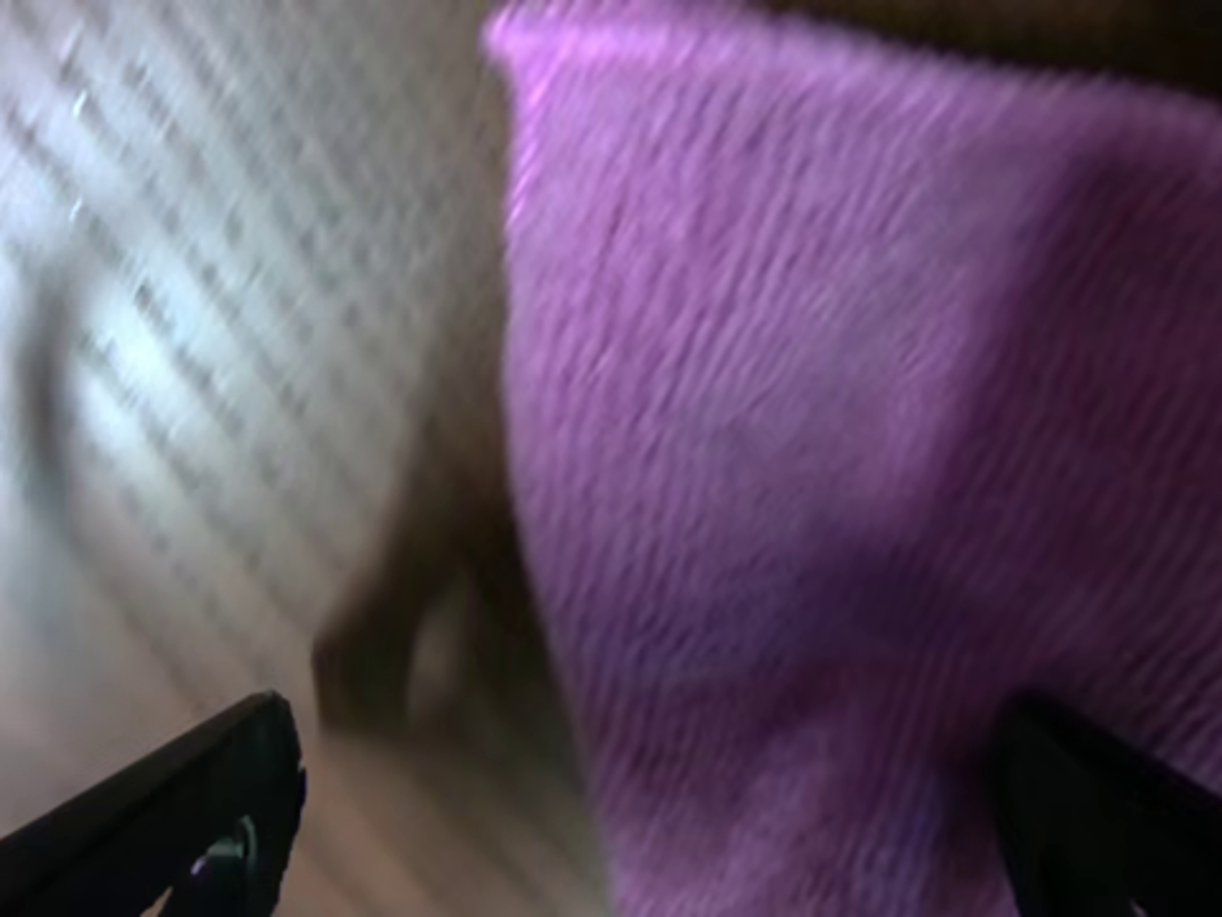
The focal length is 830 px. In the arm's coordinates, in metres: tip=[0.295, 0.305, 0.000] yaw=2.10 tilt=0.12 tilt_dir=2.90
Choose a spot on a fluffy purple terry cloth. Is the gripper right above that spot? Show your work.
Fluffy purple terry cloth: at (981, 332)
Where the gripper would land: (628, 747)
Offset right in the image ≈ 0.034 m
Offset up in the image ≈ 0.050 m
Image right, in the arm's axes = (cos(yaw), sin(yaw)) = (cos(2.10), sin(2.10)) = (-0.505, 0.863)
Image up, in the arm's axes = (-sin(yaw), cos(yaw)) = (-0.863, -0.505)
Move = offset right * image right + offset up * image up = 0.034 * (-0.505, 0.863) + 0.050 * (-0.863, -0.505) = (-0.060, 0.004) m
Target = tip + move = (0.295, 0.305) + (-0.060, 0.004) = (0.235, 0.309) m
Distance to move = sqrt((-0.060)^2 + 0.004^2) = 0.060 m
Lined up (within 0.02 m)? 0.060 >= 0.02, so no
